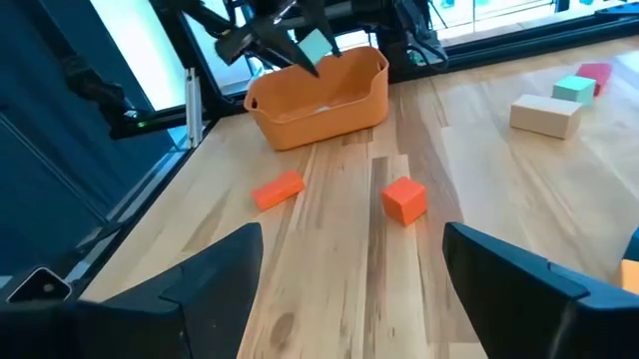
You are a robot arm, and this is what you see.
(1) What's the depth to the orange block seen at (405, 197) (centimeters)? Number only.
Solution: 29.5
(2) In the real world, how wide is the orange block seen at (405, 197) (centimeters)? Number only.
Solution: 4.4
